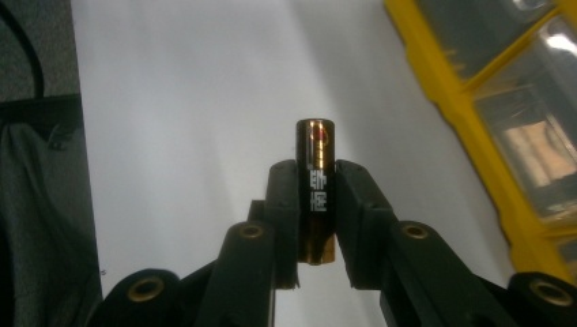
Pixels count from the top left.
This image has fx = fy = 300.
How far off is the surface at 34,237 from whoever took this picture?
About 240 millimetres from the camera.
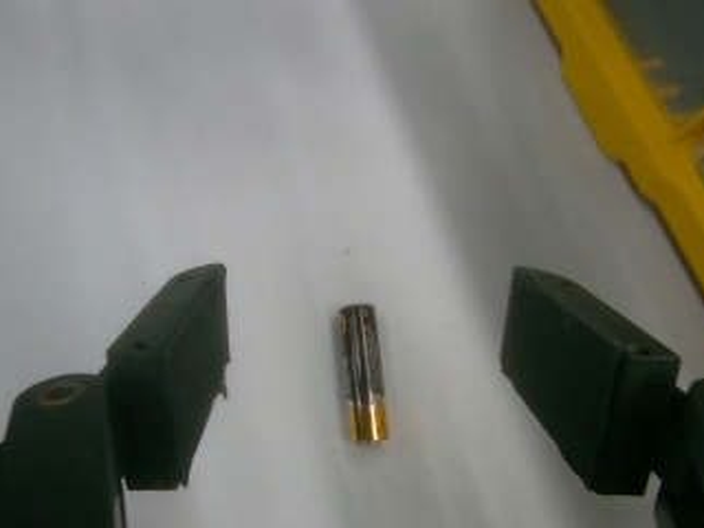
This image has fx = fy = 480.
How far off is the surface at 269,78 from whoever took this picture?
About 219 millimetres from the camera.
